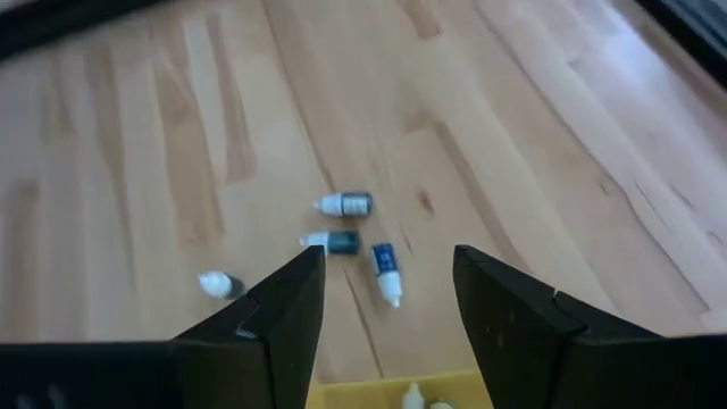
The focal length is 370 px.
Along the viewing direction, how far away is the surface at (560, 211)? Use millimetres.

Roughly 295 millimetres.

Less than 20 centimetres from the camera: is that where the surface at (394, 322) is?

no

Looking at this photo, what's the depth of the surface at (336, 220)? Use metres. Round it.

Its depth is about 0.32 metres.

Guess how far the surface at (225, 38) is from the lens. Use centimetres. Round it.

I'd say 42 centimetres.

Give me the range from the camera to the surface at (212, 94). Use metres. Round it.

About 0.39 metres from the camera.

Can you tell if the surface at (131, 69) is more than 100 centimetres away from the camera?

no

